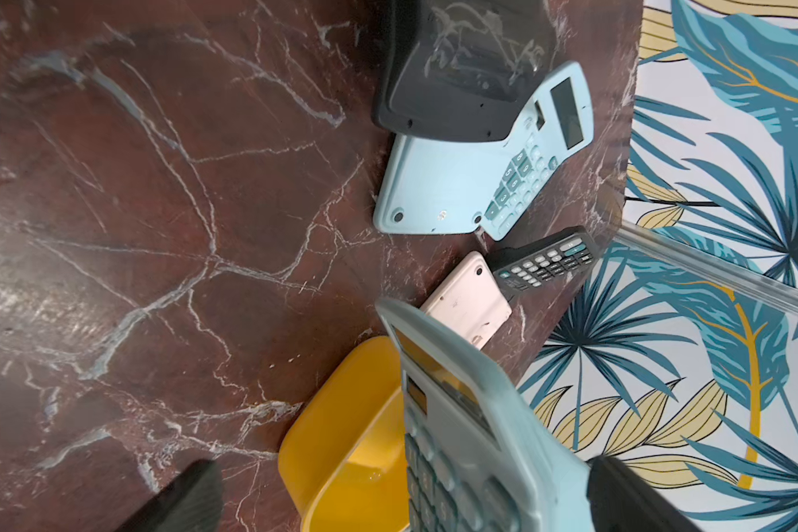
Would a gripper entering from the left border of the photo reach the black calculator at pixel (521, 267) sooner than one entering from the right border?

no

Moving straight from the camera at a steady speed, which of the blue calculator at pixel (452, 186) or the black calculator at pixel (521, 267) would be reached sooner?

the blue calculator

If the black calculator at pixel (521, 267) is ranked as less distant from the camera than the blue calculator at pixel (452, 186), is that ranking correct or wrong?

wrong

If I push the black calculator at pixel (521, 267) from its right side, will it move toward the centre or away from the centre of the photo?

toward the centre

